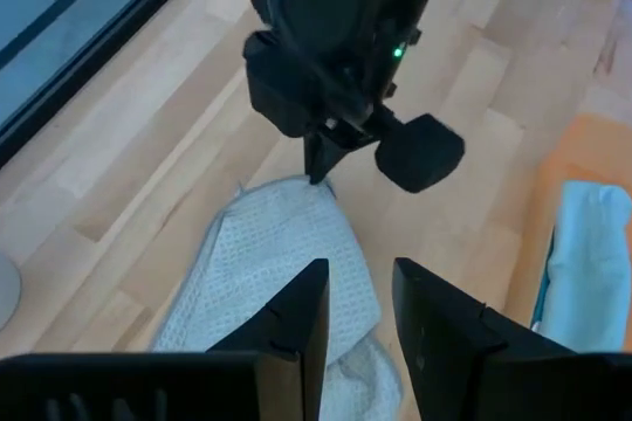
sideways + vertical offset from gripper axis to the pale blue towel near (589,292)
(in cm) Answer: 22.9 centimetres to the right, 12.5 centimetres down
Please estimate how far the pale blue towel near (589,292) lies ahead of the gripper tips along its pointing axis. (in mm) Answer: Approximately 196 millimetres
